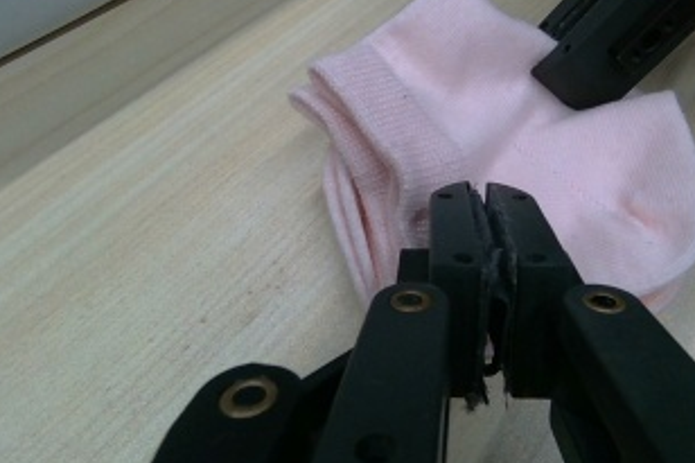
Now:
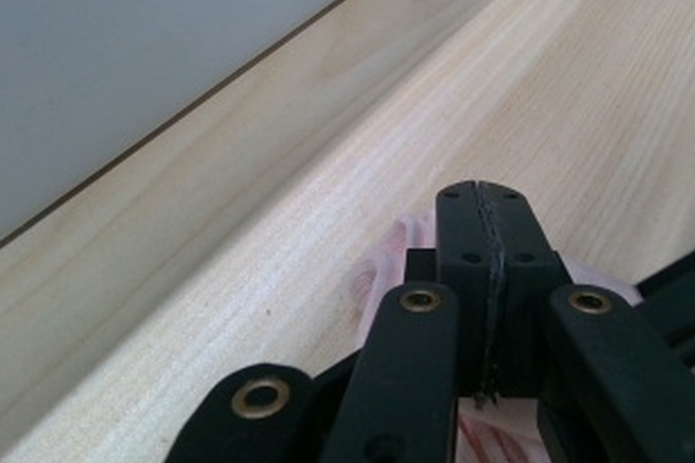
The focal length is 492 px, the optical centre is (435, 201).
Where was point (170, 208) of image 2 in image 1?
[188, 17]
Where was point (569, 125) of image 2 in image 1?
out of view
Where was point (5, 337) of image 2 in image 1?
[62, 87]
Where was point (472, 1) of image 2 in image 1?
out of view
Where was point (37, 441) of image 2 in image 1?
[82, 145]
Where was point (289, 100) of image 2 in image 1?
out of view
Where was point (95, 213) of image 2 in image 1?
[131, 18]
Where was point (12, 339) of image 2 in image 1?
[67, 88]
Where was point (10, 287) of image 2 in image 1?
[67, 59]
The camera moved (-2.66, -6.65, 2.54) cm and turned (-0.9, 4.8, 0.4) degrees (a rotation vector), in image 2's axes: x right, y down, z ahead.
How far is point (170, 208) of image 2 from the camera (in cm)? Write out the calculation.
In image 1: (188, 17)
Lens distortion: small
Corrected for the turn = (188, 17) rotated by (0.9, -4.8, -0.4) degrees = (131, 1)
Disparity in y = 1 - 208 = -207 px
Pixels from centre = 1 - 201 = -200 px
Depth = (focal length × move down - pixels from centre × move ahead) / disparity = (492 × (-6.65) - (-200) × 2.54) / (-207) = (-3271.8 - (-508)) / (-207) = -2763.8 / (-207) = 13.4 cm
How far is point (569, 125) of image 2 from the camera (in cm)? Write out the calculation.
In image 1: out of view, so can't triangulate
Depth by eye ≈ 16.8 cm
